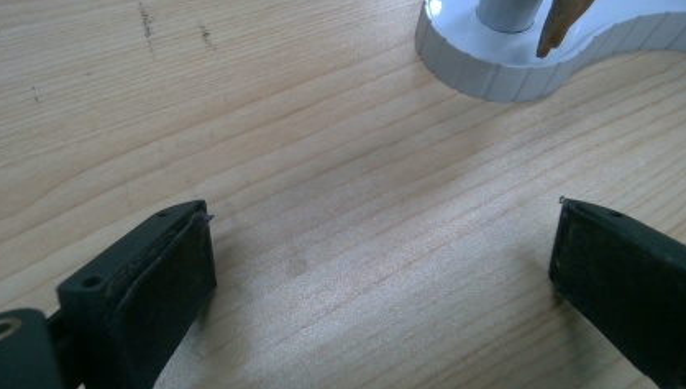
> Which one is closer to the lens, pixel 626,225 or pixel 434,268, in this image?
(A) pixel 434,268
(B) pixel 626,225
B
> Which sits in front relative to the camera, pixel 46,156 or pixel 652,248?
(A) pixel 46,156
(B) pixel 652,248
B
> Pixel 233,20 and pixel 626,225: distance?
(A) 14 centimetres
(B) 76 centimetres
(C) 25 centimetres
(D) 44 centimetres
A
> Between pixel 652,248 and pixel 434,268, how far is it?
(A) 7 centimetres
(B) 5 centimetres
B
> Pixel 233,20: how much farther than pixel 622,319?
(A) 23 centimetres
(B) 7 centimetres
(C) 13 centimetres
B
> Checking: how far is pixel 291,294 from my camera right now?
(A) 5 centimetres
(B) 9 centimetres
B
